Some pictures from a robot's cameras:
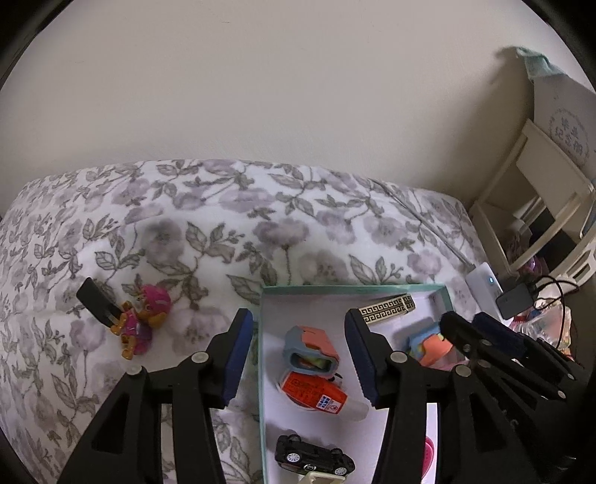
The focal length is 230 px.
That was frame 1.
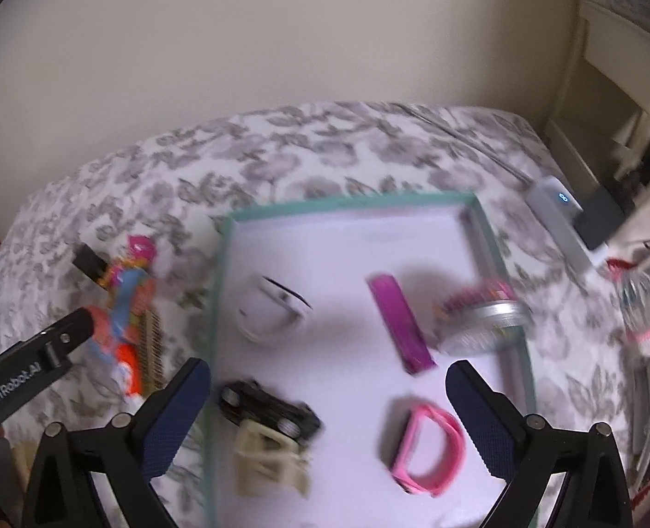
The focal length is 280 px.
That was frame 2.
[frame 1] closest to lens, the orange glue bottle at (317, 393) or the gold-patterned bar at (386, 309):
orange glue bottle
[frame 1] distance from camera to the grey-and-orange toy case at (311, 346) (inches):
6.3
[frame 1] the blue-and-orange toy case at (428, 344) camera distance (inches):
8.2
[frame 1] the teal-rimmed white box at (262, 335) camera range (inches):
7.7
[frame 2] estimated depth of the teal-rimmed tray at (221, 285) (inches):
8.7
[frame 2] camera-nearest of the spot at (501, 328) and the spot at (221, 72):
spot at (501, 328)
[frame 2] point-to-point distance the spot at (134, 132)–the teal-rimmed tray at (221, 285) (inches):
17.5
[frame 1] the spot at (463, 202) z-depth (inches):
17.8
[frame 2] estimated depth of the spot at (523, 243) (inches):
9.2
